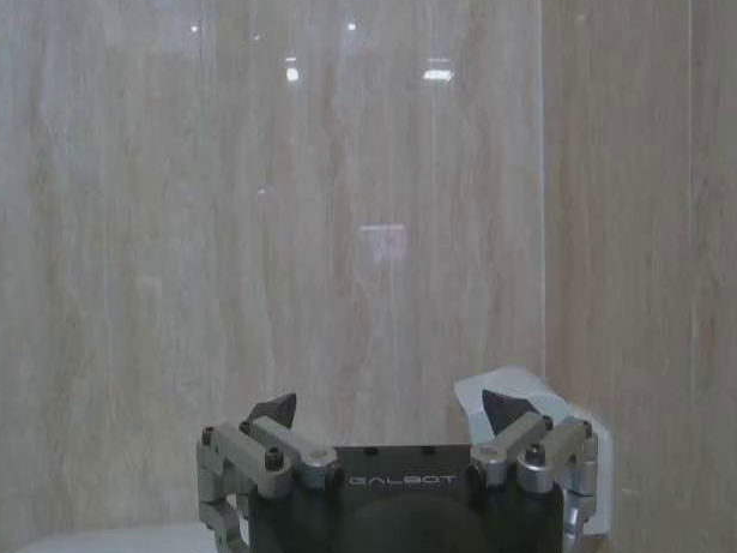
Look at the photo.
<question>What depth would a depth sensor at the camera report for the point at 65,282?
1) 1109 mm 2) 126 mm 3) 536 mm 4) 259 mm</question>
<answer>3) 536 mm</answer>
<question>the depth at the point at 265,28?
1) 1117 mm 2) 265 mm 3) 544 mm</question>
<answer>3) 544 mm</answer>
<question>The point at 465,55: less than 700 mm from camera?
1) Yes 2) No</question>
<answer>1) Yes</answer>
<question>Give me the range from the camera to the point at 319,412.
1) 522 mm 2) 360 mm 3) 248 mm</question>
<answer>1) 522 mm</answer>
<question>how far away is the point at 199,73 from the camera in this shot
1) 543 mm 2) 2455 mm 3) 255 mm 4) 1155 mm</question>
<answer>1) 543 mm</answer>
